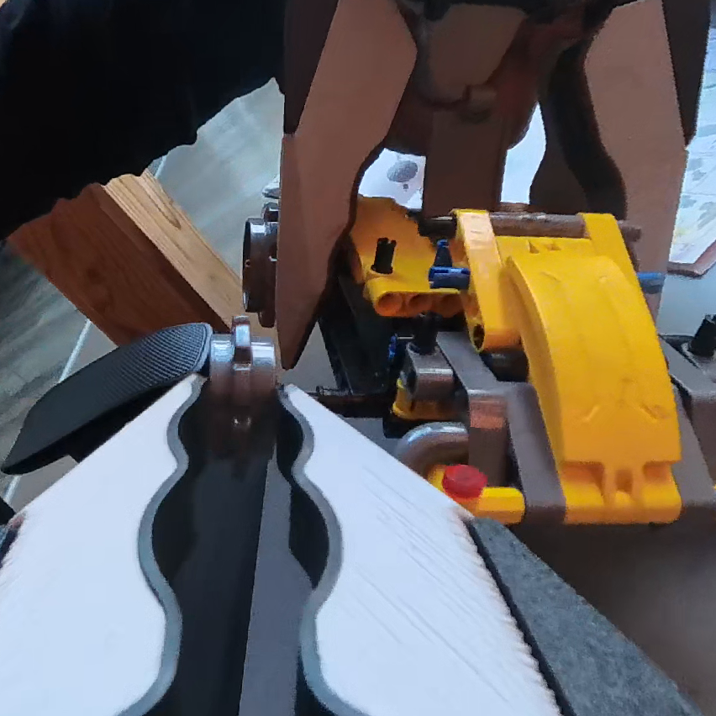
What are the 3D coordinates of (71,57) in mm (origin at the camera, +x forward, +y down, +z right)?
(336, -143, -142)

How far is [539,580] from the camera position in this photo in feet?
0.287

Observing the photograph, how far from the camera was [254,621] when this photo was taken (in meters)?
0.241

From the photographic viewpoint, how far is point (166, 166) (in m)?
4.047

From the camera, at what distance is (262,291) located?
22.0 cm

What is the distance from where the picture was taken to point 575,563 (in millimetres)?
198

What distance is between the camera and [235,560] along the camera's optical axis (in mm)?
276

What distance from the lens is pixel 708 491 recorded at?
141 mm

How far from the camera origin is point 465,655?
7.5 cm

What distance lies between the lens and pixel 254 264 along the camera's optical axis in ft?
0.715

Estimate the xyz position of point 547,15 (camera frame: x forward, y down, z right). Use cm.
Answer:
(21.6, -9.2, 4.9)
